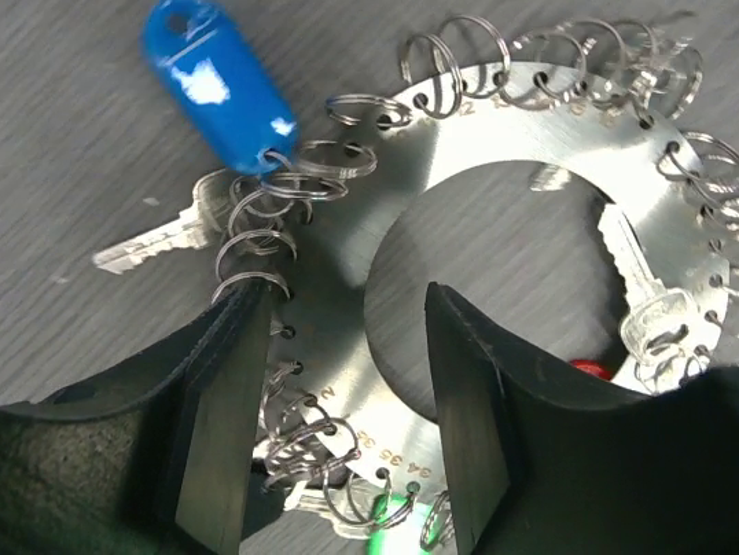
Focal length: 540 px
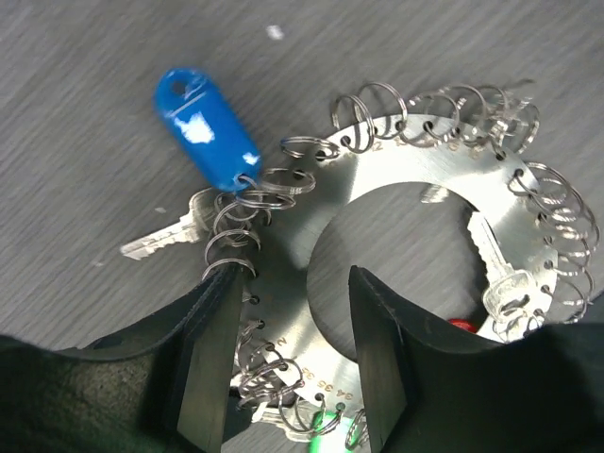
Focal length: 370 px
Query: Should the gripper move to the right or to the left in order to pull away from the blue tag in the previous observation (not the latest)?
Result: right
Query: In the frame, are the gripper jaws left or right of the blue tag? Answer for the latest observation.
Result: right
